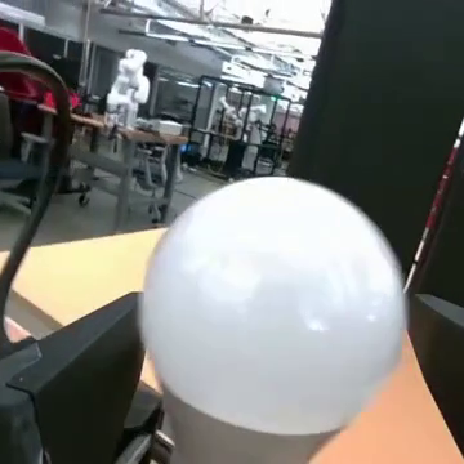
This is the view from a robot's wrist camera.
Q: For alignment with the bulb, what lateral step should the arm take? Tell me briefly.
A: Probably 0.3 cm left.
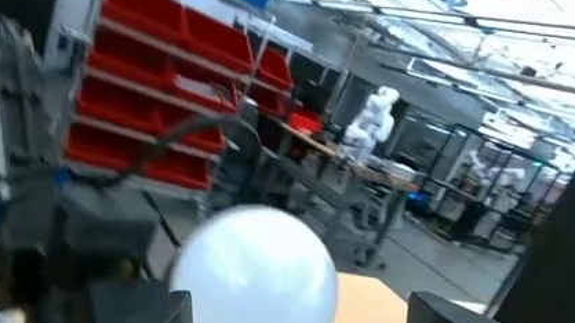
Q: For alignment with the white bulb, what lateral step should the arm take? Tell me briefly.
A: Probably 1.2 cm left.
